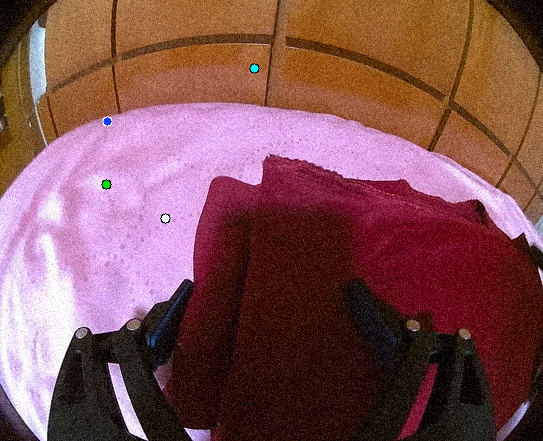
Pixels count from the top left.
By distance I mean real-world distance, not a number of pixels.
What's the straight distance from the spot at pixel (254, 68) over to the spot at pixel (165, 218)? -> 33.5cm.
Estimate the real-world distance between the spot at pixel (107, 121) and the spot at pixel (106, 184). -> 20.7cm.
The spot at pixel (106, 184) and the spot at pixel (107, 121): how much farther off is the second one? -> 8.8cm.
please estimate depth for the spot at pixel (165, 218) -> 14.8cm.
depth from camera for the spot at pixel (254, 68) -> 30.7cm.
